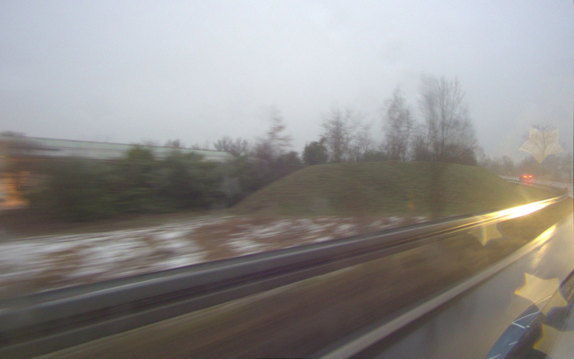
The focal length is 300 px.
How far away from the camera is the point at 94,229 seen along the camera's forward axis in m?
15.2

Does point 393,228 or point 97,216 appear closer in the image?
point 393,228

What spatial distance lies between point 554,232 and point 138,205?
21.5 metres

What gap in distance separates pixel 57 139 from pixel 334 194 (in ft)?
149

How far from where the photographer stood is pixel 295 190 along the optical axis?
23.1 meters

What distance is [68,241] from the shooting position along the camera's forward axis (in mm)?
12408

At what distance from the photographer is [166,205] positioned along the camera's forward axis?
21.2 m

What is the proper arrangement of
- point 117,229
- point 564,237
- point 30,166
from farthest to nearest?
point 30,166
point 117,229
point 564,237

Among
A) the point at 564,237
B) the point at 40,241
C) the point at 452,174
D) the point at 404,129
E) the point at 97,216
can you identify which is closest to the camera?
the point at 564,237

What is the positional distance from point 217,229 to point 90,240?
5.35 metres

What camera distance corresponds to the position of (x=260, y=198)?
22.9 m

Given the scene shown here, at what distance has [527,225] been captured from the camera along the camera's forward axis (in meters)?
10.2

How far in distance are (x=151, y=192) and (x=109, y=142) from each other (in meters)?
36.6

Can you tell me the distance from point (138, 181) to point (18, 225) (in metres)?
6.96

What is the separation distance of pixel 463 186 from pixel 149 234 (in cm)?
2323

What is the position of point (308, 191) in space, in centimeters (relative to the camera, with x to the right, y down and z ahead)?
(194, 112, 2306)

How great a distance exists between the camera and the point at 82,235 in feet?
44.6

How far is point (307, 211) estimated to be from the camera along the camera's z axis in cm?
2062

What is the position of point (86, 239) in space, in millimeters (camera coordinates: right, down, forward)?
(-8565, 2653, 12956)

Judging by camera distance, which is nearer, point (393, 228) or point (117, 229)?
point (393, 228)

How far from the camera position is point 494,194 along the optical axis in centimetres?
2409

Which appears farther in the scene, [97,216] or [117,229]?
[97,216]

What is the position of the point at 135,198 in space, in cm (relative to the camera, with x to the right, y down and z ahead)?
(-1078, 156, 2163)
